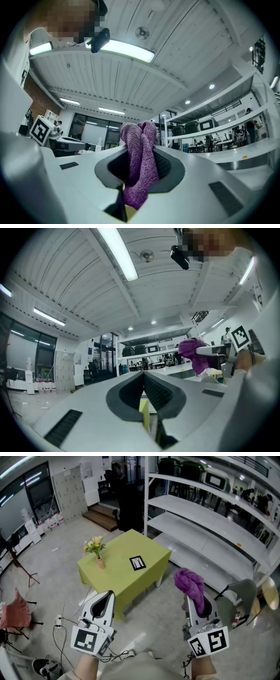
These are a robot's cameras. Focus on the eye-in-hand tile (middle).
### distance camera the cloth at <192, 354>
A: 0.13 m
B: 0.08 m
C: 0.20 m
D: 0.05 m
C: 0.20 m

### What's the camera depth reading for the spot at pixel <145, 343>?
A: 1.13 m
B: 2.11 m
B: 2.11 m

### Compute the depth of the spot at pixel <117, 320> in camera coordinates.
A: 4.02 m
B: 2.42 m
B: 2.42 m

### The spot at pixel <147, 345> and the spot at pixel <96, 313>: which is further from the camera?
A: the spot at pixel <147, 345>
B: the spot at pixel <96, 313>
B: the spot at pixel <96, 313>

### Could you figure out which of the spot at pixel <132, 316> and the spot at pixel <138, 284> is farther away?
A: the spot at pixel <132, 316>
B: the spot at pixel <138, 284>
A: the spot at pixel <132, 316>

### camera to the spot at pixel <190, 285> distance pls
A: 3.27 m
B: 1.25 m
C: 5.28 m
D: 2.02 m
B: 1.25 m

